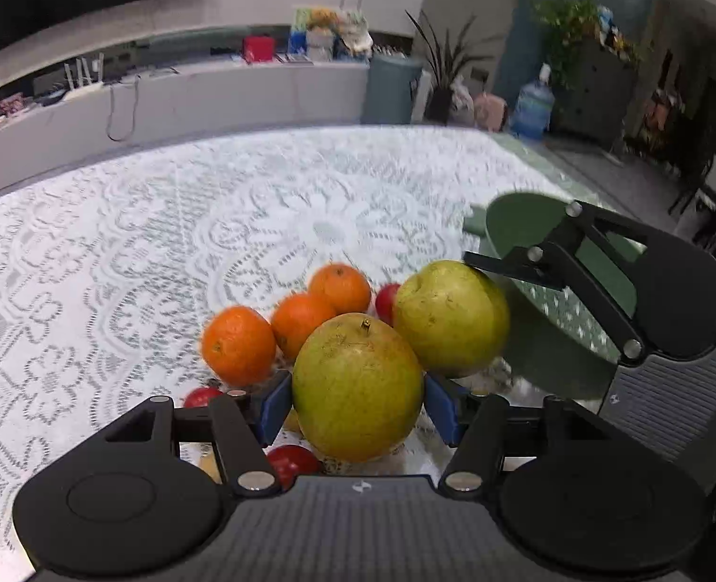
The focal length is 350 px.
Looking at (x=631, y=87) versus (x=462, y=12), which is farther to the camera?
(x=631, y=87)

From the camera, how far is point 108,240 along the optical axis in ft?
0.937

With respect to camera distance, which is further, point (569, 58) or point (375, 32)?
point (569, 58)

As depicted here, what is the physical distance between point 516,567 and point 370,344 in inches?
3.78

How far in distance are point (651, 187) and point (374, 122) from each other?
110.64 inches

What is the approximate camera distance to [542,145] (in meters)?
2.151

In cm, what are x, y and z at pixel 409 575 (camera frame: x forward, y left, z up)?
(3.8, -0.7, -4.1)

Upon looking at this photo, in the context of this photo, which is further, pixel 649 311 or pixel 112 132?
pixel 112 132

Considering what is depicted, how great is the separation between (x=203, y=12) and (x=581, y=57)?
2572 mm

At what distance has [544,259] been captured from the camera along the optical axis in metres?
0.140

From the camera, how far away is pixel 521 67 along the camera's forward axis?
2.087m

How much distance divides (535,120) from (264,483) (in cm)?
272.0

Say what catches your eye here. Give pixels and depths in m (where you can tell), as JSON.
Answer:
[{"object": "green dotted bowl", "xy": [515, 205], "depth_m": 0.284}, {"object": "lace tablecloth", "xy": [169, 214]}, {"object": "large yellow-green pear", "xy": [356, 387], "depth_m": 0.120}]

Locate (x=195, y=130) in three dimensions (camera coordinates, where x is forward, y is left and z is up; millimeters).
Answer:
(1405, 760, 748)

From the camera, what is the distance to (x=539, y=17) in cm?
175.1

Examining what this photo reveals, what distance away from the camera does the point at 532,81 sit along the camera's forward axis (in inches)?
85.69

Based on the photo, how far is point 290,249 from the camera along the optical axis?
30.9cm

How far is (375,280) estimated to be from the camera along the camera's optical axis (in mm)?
297
